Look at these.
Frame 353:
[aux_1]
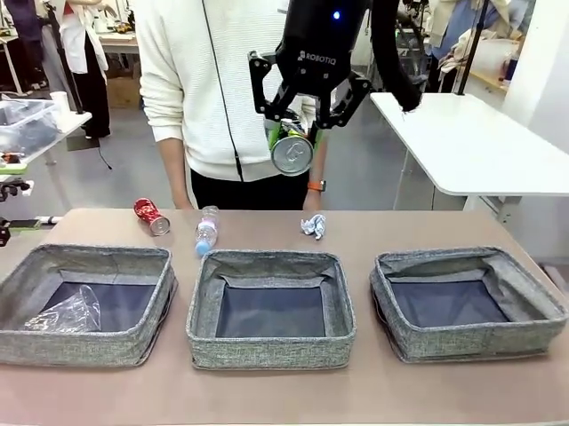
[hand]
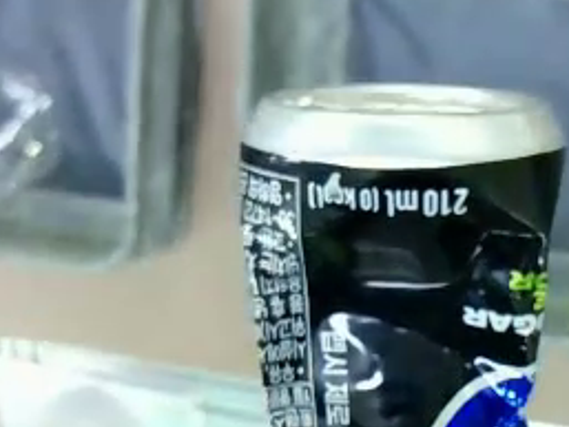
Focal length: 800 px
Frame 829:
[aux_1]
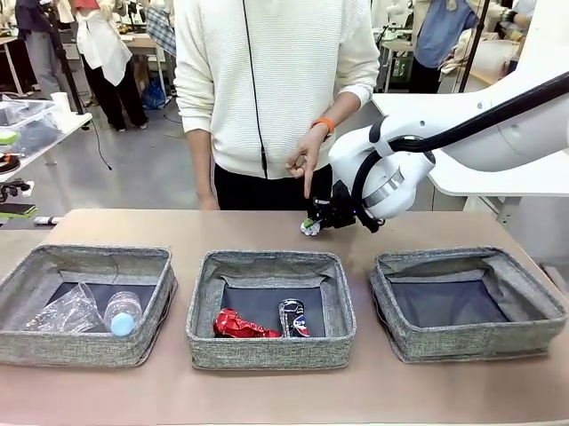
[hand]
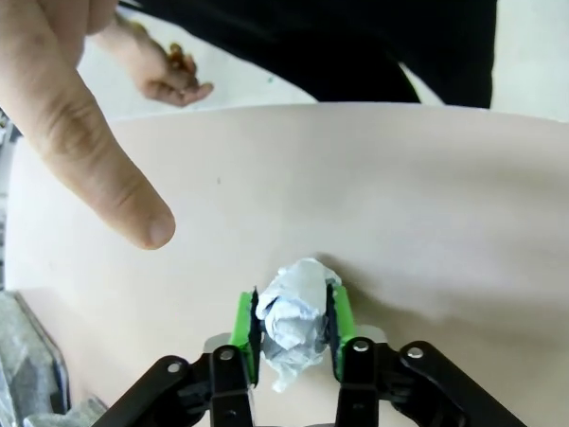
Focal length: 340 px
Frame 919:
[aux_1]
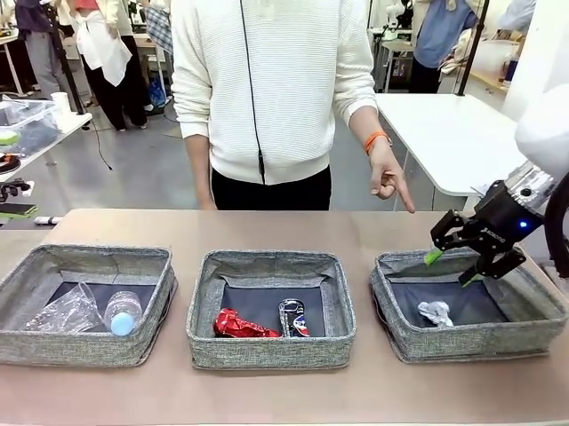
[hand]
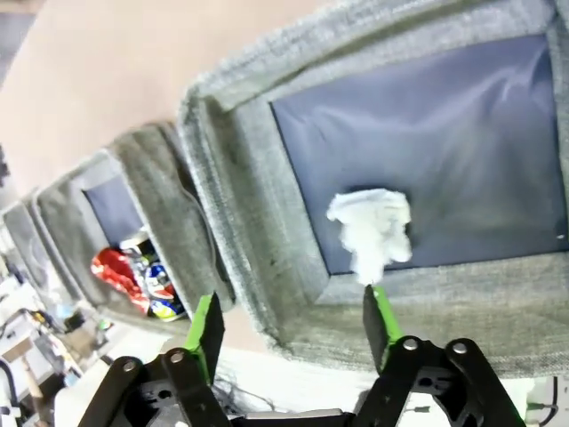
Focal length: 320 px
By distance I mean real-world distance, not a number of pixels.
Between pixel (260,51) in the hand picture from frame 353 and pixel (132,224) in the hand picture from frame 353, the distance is 131 millimeters.
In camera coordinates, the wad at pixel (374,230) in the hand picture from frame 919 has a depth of 234 millimeters.
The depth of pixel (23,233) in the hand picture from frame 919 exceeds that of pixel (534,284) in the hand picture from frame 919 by 432 millimeters.
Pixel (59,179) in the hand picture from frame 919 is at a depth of 342 millimeters.
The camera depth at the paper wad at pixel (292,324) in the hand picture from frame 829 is 125 millimeters.
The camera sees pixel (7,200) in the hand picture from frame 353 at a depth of 622 millimeters.
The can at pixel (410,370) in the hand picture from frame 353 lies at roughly 106 millimeters from the camera.
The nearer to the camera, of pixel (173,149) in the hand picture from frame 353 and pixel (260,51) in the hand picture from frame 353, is pixel (260,51) in the hand picture from frame 353.
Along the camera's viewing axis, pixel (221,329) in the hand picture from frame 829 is 200 millimeters out.
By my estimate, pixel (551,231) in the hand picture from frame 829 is 110 millimeters from the camera.
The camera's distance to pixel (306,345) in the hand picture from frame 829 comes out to 127 millimeters.
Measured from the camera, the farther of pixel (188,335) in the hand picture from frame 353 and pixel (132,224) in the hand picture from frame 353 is pixel (188,335) in the hand picture from frame 353.
